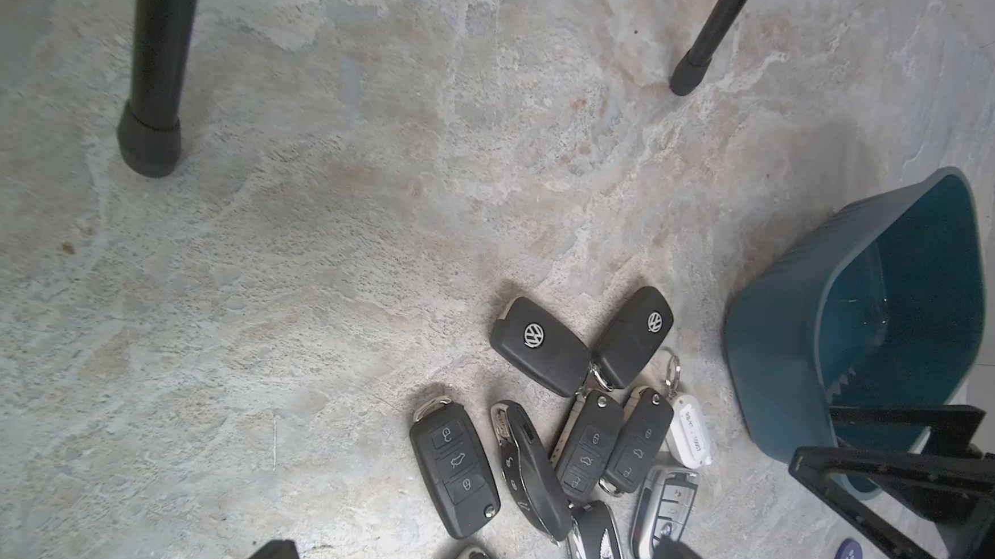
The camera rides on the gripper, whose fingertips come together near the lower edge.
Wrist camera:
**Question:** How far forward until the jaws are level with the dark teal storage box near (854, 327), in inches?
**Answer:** ~10.1 in

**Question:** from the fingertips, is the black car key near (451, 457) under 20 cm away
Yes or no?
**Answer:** yes

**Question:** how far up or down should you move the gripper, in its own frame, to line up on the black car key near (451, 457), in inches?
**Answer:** down 1.9 in

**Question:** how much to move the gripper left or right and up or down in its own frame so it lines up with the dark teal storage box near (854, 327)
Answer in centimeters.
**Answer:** right 35.0 cm and down 6.3 cm

